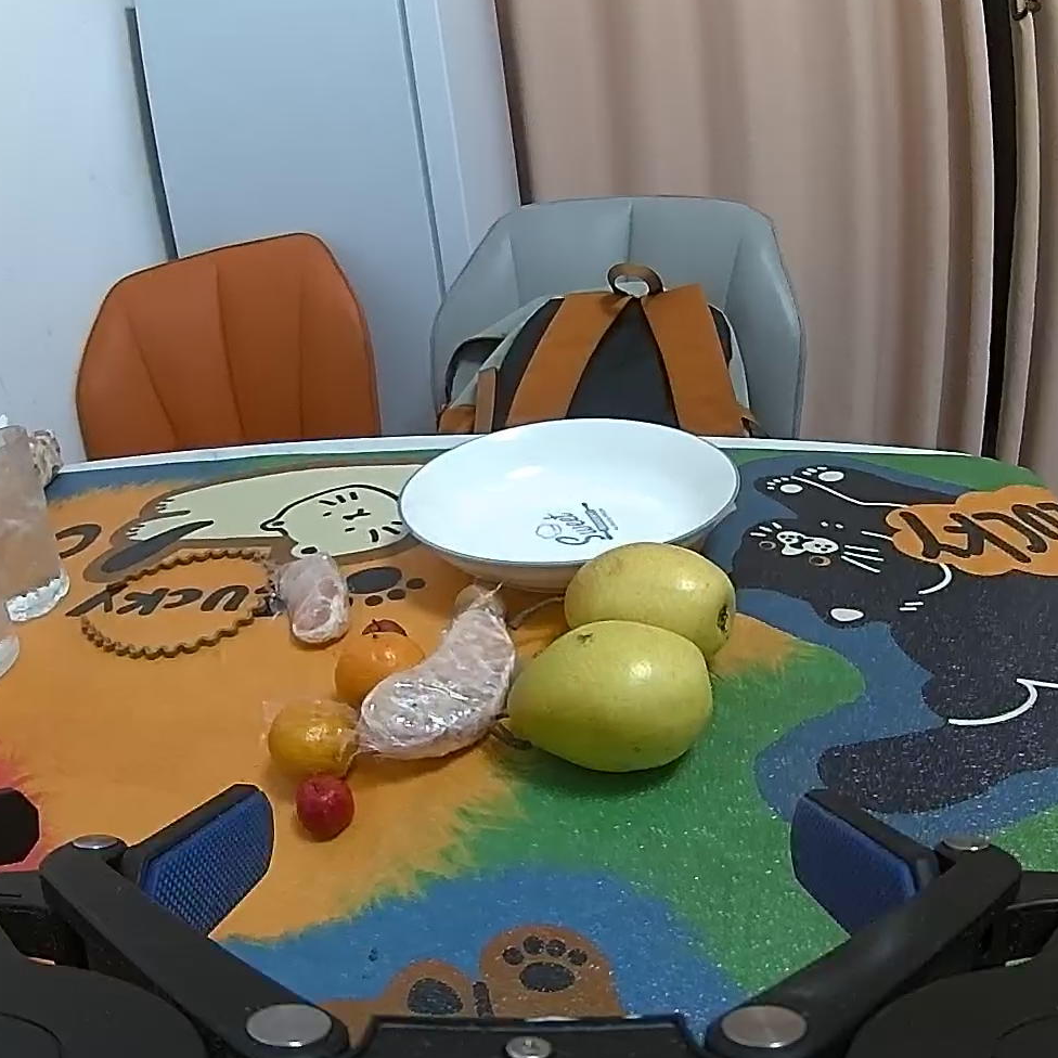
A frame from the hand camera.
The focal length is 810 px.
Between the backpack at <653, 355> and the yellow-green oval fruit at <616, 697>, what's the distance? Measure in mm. 656 millimeters
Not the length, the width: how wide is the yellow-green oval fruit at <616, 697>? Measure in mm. Close to 84 millimeters.
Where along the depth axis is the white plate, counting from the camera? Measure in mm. 550 millimeters, roughly.
